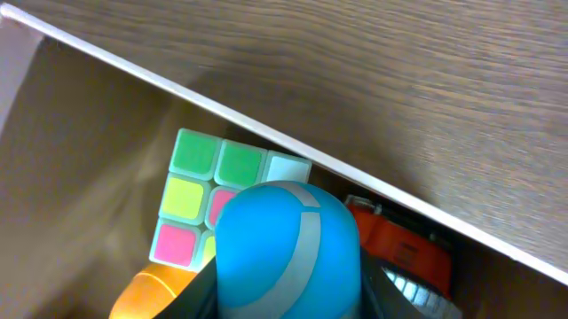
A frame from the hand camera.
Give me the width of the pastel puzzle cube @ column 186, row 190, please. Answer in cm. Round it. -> 2 centimetres
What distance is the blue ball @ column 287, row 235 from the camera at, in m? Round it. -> 0.07 metres
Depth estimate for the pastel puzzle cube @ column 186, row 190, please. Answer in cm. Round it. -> 12 centimetres
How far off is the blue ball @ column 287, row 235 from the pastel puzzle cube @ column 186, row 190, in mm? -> 64 millimetres
